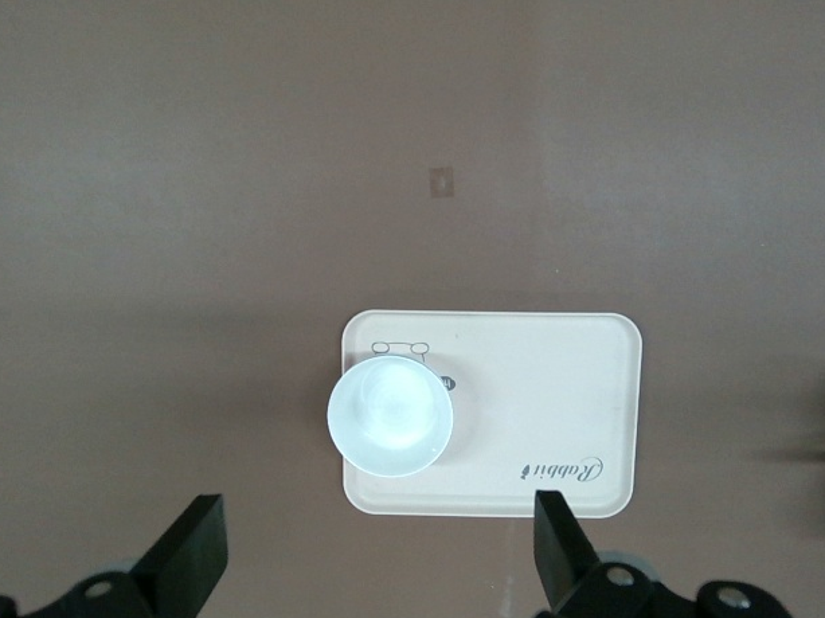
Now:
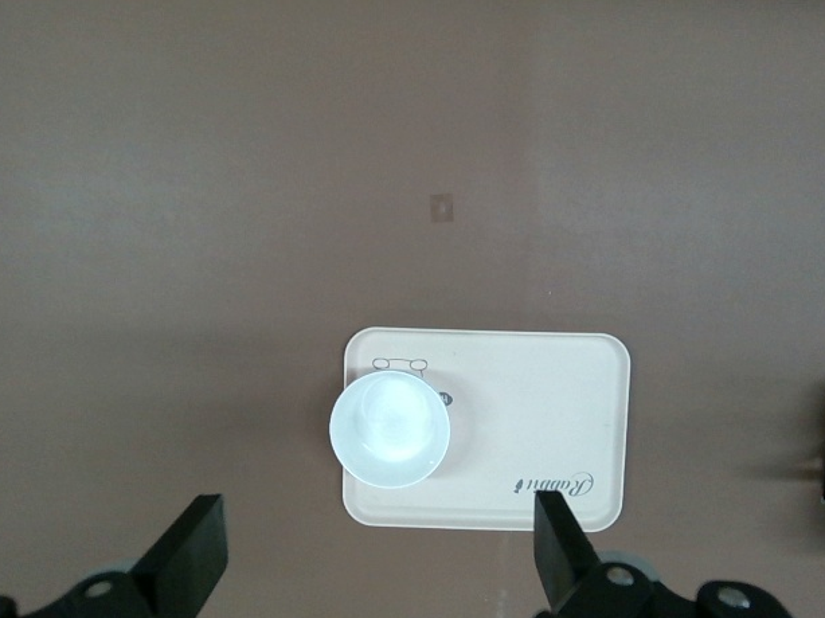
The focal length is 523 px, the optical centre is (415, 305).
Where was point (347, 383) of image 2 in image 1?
[345, 368]
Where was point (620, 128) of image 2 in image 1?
[631, 93]
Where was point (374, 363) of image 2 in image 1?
[373, 347]
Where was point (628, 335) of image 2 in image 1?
[639, 314]
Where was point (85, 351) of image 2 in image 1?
[73, 339]
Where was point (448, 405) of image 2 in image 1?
[450, 389]
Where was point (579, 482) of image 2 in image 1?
[588, 467]
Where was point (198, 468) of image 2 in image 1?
[194, 457]
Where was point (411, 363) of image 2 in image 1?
[412, 346]
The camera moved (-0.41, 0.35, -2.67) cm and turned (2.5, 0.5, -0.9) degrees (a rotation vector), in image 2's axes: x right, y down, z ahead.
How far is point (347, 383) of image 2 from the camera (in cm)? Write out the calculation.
Same point in image 1: (345, 368)
Lens distortion: small
With the camera's turn undone = (345, 368) rotated by (-2.5, -0.5, 0.9) degrees = (339, 390)
Parallax in x = 339 - 347 = -8 px, too small to triangulate
Depth ≈ 56.8 cm
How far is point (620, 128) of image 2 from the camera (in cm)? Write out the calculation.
Same point in image 1: (631, 93)
Lens distortion: small
With the camera's turn undone = (631, 93) rotated by (-2.5, -0.5, 0.9) degrees = (625, 123)
Parallax in x = 625 - 620 = 5 px, too small to triangulate
Depth ≈ 54.6 cm
